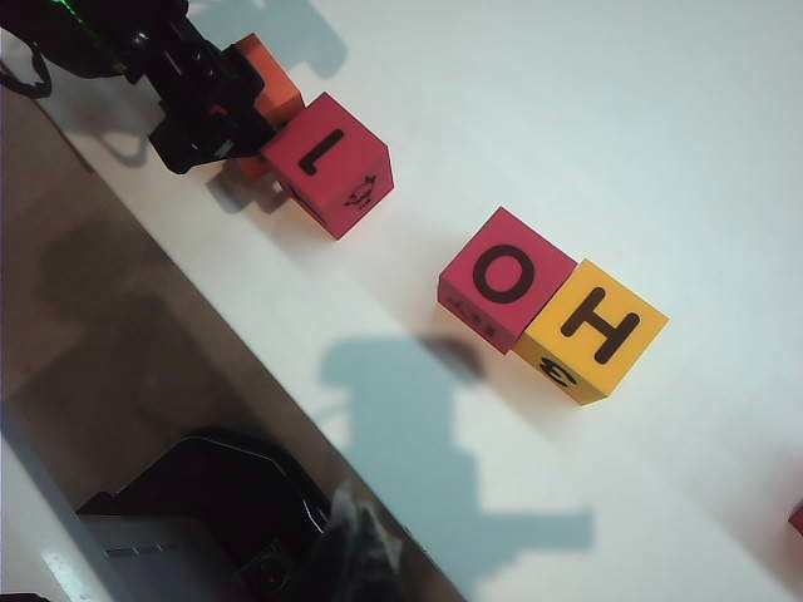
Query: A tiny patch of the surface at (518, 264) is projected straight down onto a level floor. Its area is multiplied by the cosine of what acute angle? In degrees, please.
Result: 1
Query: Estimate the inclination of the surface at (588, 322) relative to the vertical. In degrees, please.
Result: 88
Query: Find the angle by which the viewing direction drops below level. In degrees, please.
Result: 74
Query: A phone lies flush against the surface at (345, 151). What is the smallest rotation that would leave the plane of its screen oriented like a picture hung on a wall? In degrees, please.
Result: 89
